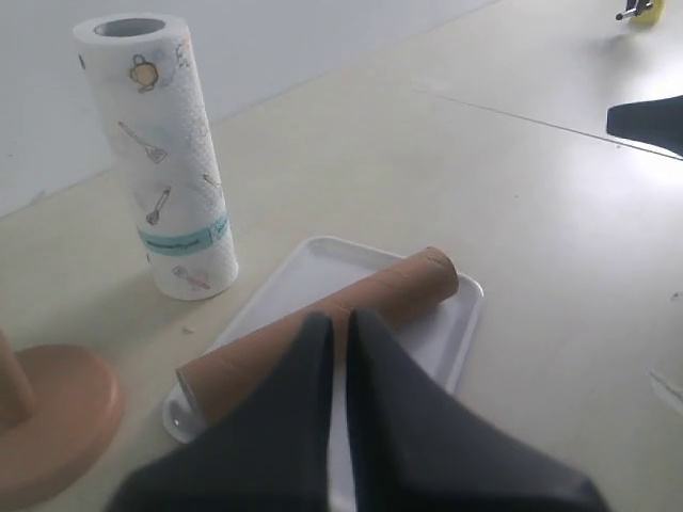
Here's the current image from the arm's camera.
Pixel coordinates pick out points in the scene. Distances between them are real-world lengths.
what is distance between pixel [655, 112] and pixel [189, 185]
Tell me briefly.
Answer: 36.2cm
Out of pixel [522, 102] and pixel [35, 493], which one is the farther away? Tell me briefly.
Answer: Looks like pixel [522, 102].
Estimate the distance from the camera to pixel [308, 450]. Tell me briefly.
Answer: Approximately 6.3cm.
